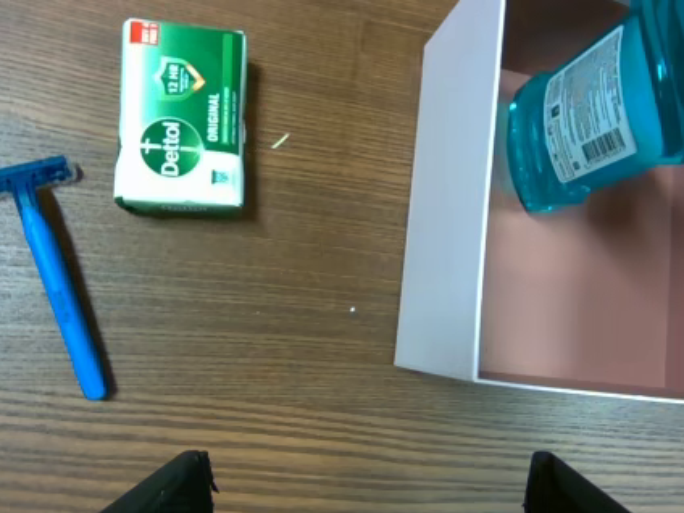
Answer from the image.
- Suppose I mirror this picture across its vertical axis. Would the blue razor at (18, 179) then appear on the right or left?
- right
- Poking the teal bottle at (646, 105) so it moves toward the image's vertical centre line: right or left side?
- right
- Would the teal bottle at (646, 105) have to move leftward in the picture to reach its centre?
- yes
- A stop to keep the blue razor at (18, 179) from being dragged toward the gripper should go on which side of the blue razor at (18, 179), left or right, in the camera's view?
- right
